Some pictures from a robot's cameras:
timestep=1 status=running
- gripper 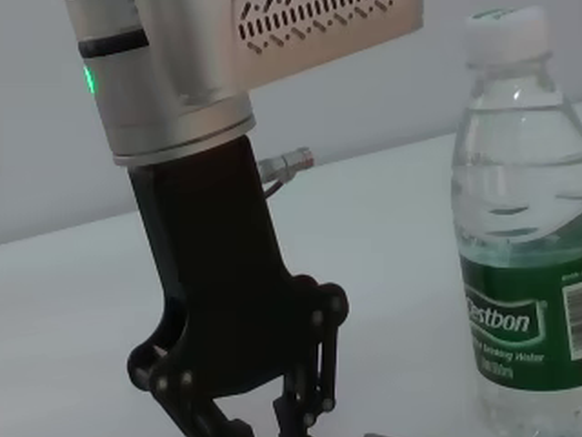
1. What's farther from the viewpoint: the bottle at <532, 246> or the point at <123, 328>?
the point at <123, 328>
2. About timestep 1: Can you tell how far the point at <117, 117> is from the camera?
393 millimetres
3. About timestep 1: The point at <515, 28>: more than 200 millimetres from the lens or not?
yes
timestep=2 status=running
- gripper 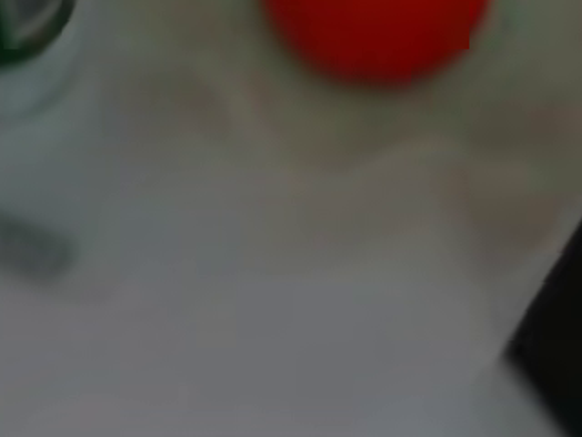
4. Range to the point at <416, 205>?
377 millimetres
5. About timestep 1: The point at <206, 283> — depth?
409 millimetres
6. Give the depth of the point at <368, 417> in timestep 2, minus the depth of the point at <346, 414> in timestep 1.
-177 millimetres
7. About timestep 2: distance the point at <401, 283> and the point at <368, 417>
46 millimetres
